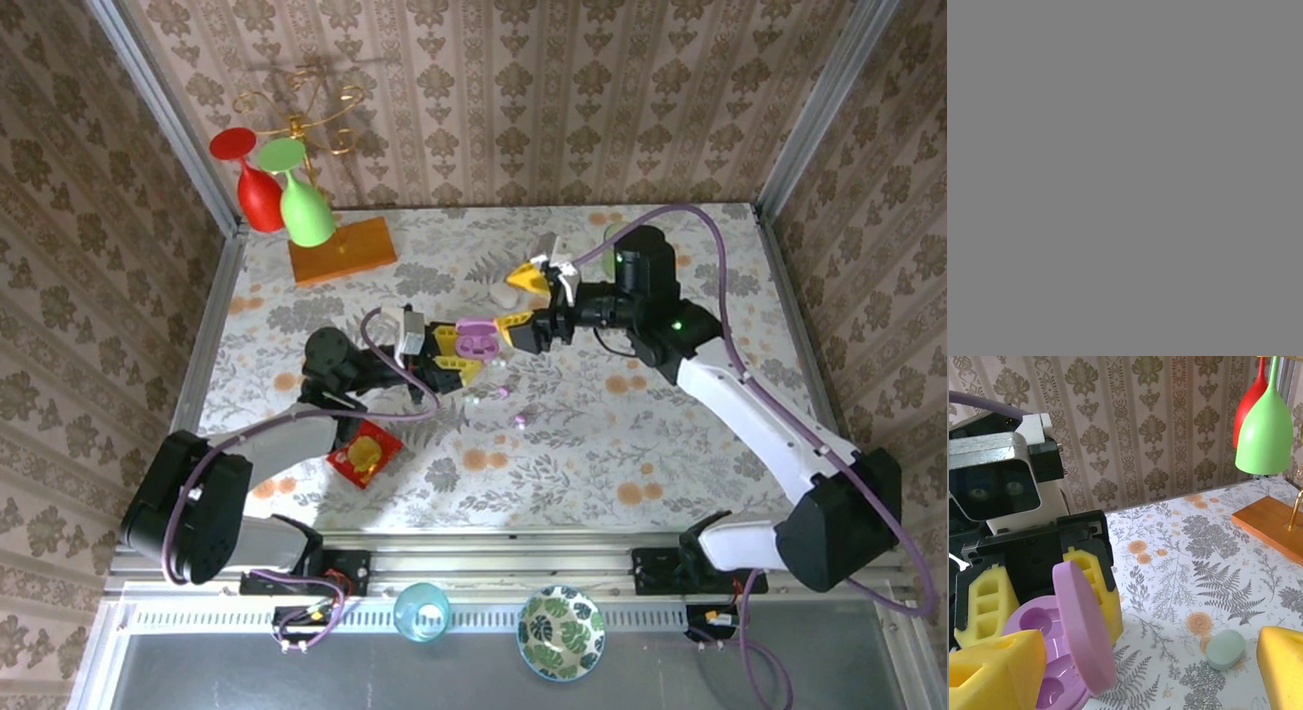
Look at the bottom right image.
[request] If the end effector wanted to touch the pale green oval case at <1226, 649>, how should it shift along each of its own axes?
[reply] Right: 10.7 centimeters, down: 23.5 centimeters and forward: 21.5 centimeters
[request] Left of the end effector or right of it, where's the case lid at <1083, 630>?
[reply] Left
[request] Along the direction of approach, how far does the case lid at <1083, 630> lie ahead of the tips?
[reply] Around 1.4 centimeters
